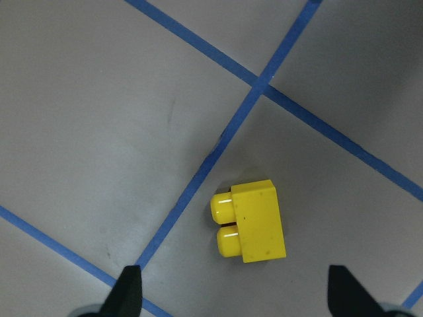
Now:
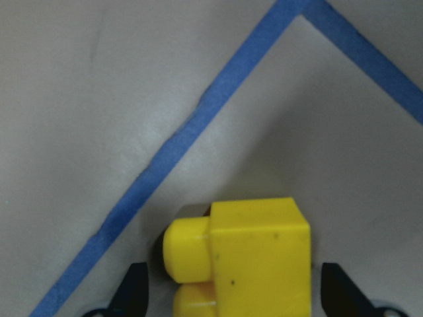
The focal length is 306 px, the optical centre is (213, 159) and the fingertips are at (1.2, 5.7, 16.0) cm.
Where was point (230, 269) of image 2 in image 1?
[242, 212]
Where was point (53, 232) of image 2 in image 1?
[151, 209]
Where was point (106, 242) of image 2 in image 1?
[178, 212]
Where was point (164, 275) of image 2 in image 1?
[210, 228]
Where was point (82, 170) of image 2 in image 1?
[165, 176]
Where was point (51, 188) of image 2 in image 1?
[150, 186]
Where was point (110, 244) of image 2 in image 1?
[181, 213]
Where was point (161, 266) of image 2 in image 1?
[209, 219]
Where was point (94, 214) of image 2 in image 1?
[172, 198]
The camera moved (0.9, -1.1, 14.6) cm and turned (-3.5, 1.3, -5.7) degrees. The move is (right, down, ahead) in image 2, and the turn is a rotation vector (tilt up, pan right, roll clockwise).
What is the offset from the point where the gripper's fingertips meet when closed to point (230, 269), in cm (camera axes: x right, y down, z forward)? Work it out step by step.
Same point in image 1: (242, 212)
Lens distortion: small
Without the rotation = (242, 212) rotated by (3.5, -1.3, 5.7) degrees = (230, 195)
Shift in y = 195 − 269 = -74 px
Pixels from centre = 195 − 159 = 36 px
Depth = (focal length × move down − pixels from centre × move ahead) ÷ shift = (306 × (-1.1) − 36 × 14.6) ÷ (-74) = (-336.6 − 525.6) ÷ (-74) = -862.2 ÷ (-74) = 11.7 cm
Right of the camera = (x − centre x) × depth ÷ focal length = (230 − 213) × 11.7 ÷ 306 = 0.6 cm
Down from the camera = (y − centre y) × depth ÷ focal length = (269 − 159) × 11.7 ÷ 306 = 4.2 cm
From the fingertips = (right, down, depth) − fingertips = (0.6, 4.2, 11.7) − (1.2, 5.7, 16.0) = (-0.6, -1.5, -4.3) cm
Would closing now pinch that exact spot? no
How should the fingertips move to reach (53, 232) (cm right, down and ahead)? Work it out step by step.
Same point in image 1: (151, 209)
Lens distortion: small
Without the rotation = (151, 209) rotated by (3.5, -1.3, 5.7) degrees = (141, 183)
Shift in x = 141 − 53 = 88 px
Pixels from centre = 141 − 213 = -72 px
Depth = (focal length × move right − pixels from centre × move ahead) ÷ shift = (306 × 0.9 − (-72) × 14.6) ÷ 88 = (275.4 − (-1051.2)) ÷ 88 = 1326.6 ÷ 88 = 15.1 cm
Right of the camera = (x − centre x) × depth ÷ focal length = (53 − 213) × 15.1 ÷ 306 = -7.9 cm
Down from the camera = (y − centre y) × depth ÷ focal length = (232 − 159) × 15.1 ÷ 306 = 3.6 cm
From the fingertips = (right, down, depth) − fingertips = (-7.9, 3.6, 15.1) − (1.2, 5.7, 16.0) = (-9.1, -2.1, -0.9) cm
Would closing now pinch that exact spot? no
